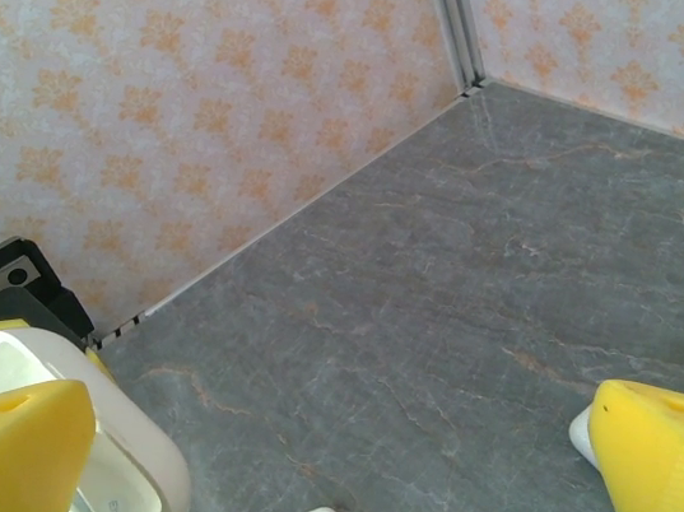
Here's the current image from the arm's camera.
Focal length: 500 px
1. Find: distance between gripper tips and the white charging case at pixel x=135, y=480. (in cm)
Roughly 4.3 centimeters.
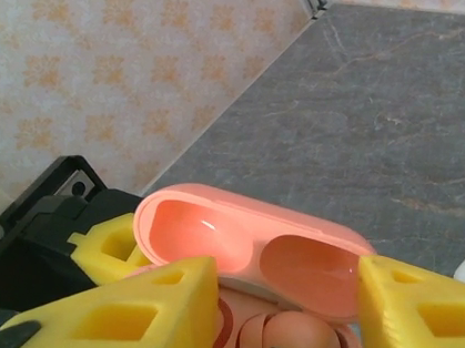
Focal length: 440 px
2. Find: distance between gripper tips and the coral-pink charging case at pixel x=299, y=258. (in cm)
Roughly 0.8 centimeters.
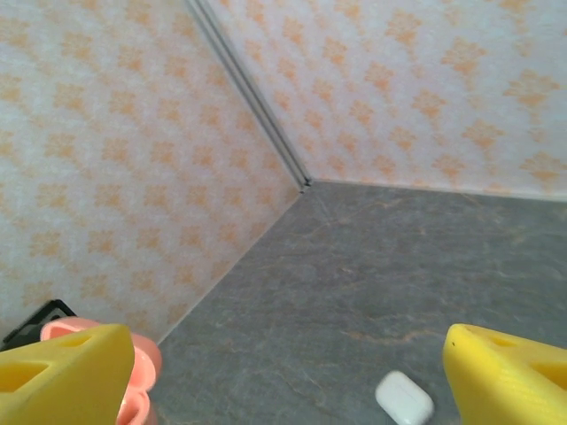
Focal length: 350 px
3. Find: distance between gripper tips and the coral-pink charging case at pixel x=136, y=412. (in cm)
Roughly 9.8 centimeters.
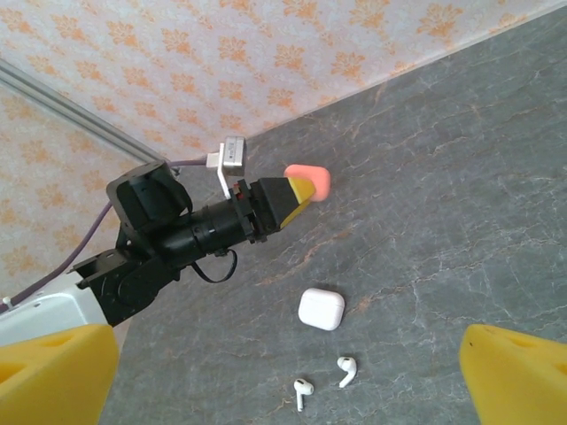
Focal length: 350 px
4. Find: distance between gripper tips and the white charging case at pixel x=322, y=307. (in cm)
Roughly 33.0 centimeters.
